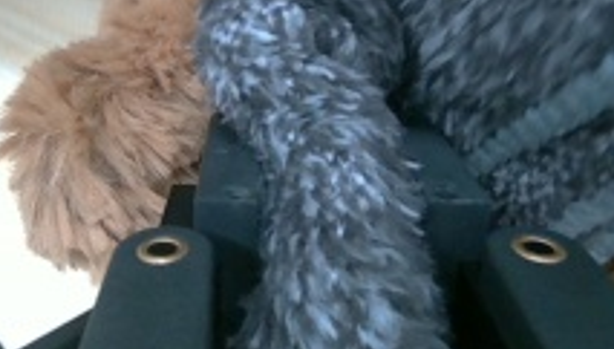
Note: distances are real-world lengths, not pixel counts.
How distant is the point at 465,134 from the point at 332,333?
4.2 centimetres

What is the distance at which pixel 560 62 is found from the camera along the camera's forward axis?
0.085 metres

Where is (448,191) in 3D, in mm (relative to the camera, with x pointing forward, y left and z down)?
(82, -18, 2)

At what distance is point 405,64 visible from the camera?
0.318 ft

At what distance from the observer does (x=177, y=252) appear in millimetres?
73

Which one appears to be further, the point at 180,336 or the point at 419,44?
the point at 419,44

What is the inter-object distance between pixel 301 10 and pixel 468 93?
0.028 metres

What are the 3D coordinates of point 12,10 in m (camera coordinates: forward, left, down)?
(0.210, 0.104, -0.058)

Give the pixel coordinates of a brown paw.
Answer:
(93,139)

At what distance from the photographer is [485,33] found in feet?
0.293

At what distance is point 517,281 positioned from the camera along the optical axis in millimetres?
69

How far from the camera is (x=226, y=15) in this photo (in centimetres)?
9.3

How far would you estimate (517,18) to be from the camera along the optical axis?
0.283 feet

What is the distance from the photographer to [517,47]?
8.8 centimetres

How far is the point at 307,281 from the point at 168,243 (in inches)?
0.68

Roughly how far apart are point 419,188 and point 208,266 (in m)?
0.029

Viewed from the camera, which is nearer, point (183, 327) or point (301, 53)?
point (183, 327)
